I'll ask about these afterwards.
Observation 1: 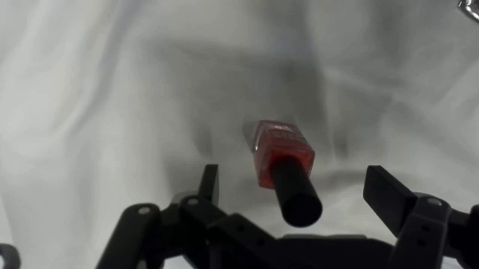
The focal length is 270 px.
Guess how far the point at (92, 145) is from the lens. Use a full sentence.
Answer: Looking through the camera, the point at (92, 145) is about 18.3 cm away.
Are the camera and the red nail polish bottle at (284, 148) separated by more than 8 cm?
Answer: Yes.
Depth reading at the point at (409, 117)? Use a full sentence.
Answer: The camera is separated from the point at (409, 117) by 18.2 cm.
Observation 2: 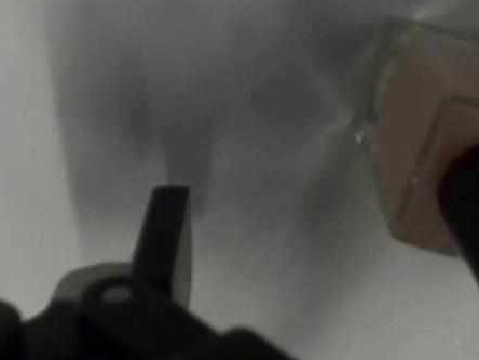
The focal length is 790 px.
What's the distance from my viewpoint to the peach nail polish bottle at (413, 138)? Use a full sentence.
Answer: The distance from the camera to the peach nail polish bottle at (413, 138) comes out to 12.8 cm.
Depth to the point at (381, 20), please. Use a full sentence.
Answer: Along the camera's viewing axis, the point at (381, 20) is 15.7 cm out.
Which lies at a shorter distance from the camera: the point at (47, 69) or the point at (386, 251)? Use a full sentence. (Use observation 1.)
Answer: Between the point at (47, 69) and the point at (386, 251), the one closer to the camera is the point at (386, 251).
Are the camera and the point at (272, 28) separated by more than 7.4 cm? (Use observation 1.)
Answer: Yes.
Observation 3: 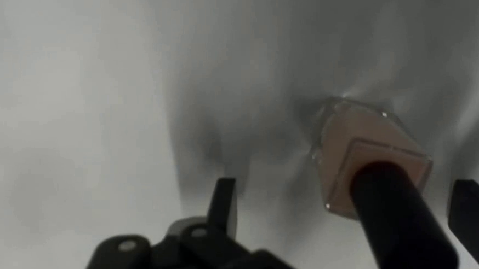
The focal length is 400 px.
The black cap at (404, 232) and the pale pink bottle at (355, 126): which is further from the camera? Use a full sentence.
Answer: Depth comparison of the black cap at (404, 232) and the pale pink bottle at (355, 126): the farther is the pale pink bottle.
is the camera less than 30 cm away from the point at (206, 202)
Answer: Yes.
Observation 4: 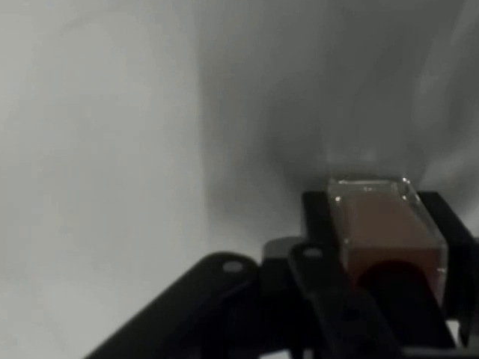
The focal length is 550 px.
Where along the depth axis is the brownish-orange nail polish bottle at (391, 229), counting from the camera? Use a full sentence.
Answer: The brownish-orange nail polish bottle at (391, 229) has a depth from the camera of 14.2 cm.
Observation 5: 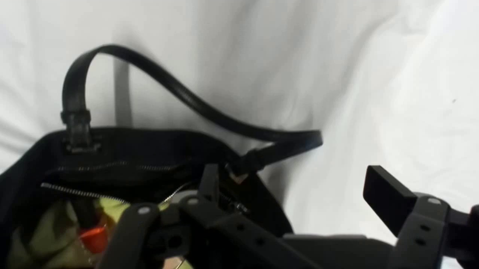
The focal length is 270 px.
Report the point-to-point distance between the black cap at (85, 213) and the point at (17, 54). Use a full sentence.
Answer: A string stretched from the black cap at (85, 213) to the point at (17, 54) would measure 16.9 cm.
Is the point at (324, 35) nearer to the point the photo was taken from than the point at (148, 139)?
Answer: No.
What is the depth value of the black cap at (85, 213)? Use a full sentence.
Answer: The camera sees the black cap at (85, 213) at a depth of 25.4 cm.
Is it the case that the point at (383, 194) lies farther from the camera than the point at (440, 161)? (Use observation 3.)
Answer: No.
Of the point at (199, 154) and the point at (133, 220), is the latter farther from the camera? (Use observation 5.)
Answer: No.
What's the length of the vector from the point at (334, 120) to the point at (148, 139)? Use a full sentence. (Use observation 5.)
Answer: The real-world distance between the point at (334, 120) and the point at (148, 139) is approximately 21.8 cm.
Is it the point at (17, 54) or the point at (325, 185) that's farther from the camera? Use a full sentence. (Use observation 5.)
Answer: Comparing the point at (17, 54) with the point at (325, 185), the object at greater depth is the point at (325, 185).
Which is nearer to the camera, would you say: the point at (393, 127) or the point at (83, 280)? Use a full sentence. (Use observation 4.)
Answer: The nearer to the camera, of the point at (393, 127) and the point at (83, 280), is the point at (393, 127).
